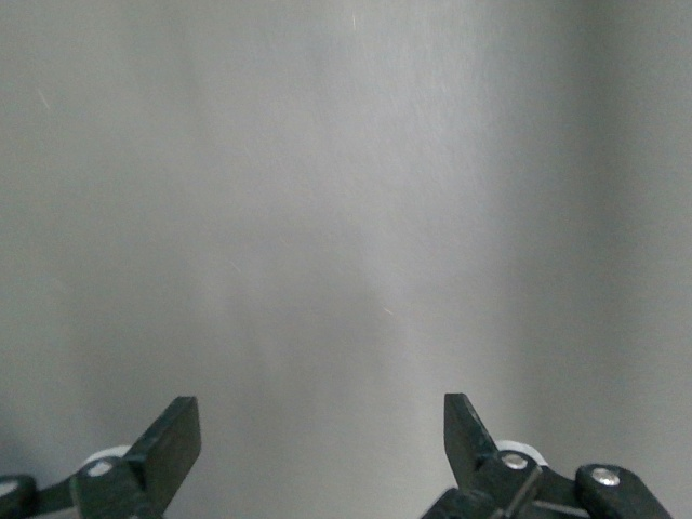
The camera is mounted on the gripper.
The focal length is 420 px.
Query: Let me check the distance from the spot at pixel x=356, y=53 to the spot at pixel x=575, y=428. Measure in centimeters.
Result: Close to 36.7 cm.
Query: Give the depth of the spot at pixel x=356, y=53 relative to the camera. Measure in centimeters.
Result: Its depth is about 33.2 cm.
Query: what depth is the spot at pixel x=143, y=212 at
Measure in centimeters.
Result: The depth is 36.2 cm.
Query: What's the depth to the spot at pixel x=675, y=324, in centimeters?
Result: 34.3 cm from the camera.
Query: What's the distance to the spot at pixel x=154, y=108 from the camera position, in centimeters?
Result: The spot at pixel x=154, y=108 sits about 35.0 cm away.
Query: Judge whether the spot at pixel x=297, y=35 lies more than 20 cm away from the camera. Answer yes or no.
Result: Yes
